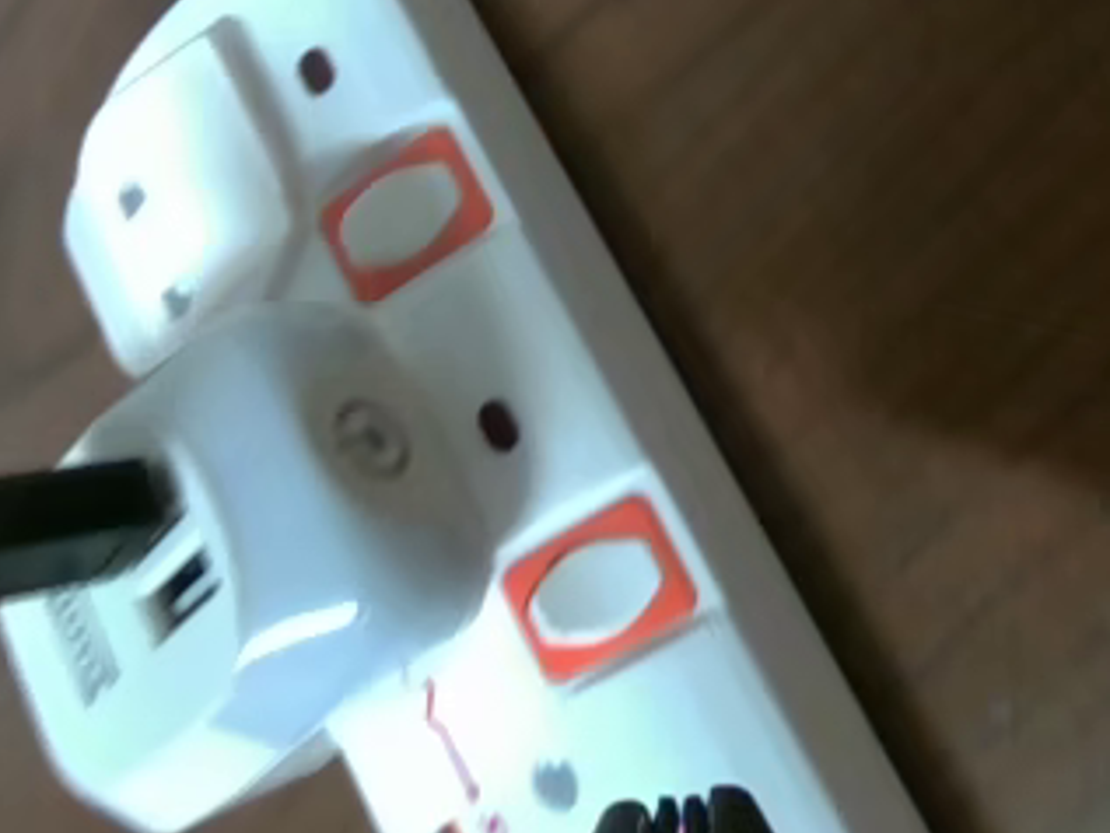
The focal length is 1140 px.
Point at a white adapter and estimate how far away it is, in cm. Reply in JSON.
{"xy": [460, 589], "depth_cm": 12.5}
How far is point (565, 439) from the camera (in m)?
0.139
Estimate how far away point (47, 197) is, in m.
0.226
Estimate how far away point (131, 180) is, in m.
0.164
